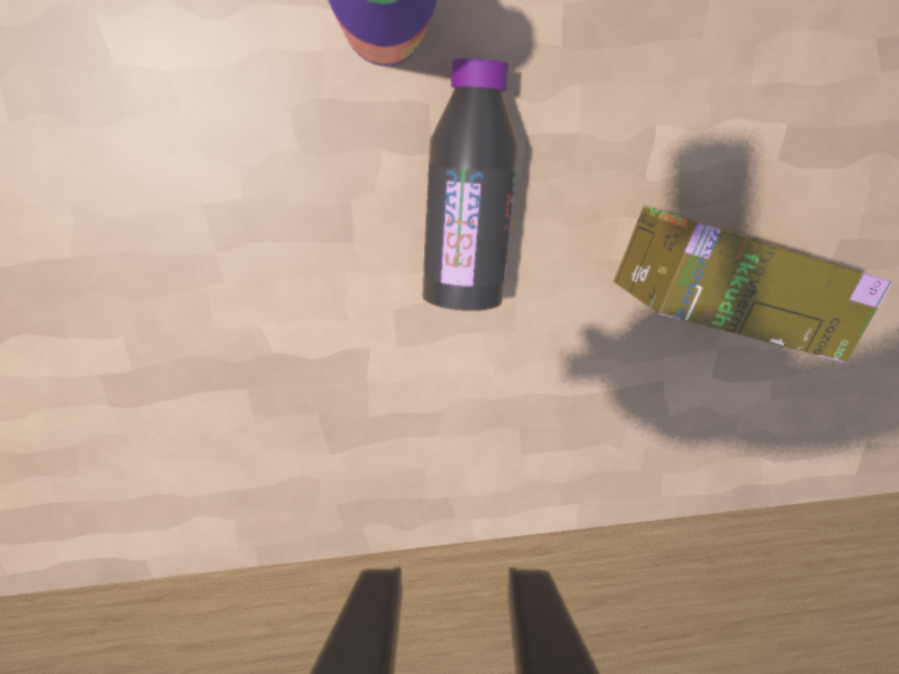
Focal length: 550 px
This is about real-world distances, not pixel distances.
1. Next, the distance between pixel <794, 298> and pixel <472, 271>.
about 7.3 inches
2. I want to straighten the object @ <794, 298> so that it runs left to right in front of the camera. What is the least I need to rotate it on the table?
about 16°
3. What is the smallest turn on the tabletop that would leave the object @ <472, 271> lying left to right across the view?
about 86°
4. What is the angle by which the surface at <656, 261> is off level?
about 90°
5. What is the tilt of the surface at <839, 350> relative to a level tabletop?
about 0°
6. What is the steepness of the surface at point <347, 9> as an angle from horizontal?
about 72°
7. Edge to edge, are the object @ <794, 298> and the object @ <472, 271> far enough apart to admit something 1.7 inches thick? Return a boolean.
true
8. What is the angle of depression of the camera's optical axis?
about 68°
